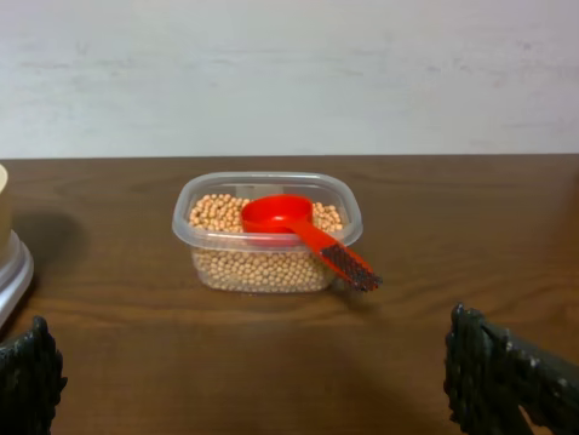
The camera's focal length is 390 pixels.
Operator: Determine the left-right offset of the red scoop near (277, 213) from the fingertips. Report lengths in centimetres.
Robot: right by 2.9cm
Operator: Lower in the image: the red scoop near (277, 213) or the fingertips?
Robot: the fingertips
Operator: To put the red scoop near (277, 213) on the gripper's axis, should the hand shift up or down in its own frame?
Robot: down
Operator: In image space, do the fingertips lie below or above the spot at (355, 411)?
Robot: above
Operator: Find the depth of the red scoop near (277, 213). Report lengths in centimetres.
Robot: 35.4cm
